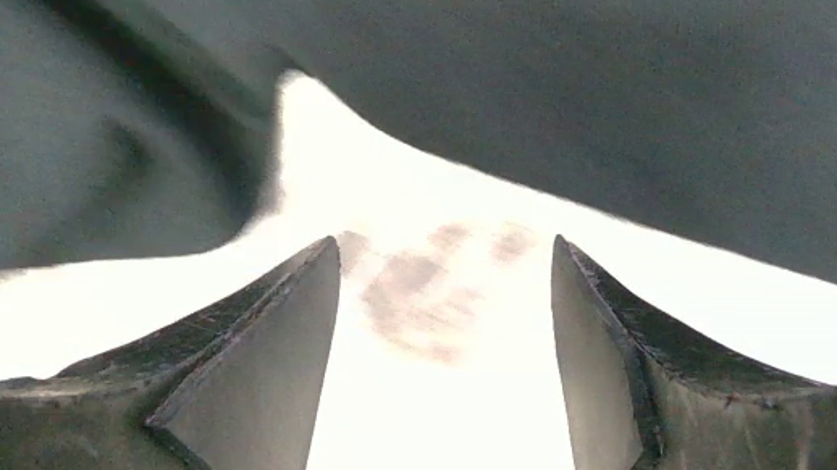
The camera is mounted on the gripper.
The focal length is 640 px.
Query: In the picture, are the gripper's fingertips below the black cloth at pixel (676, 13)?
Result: Yes.
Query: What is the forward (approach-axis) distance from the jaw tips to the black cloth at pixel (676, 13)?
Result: 3.6 centimeters.
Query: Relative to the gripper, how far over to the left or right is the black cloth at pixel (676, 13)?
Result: Right: 5.1 centimeters.
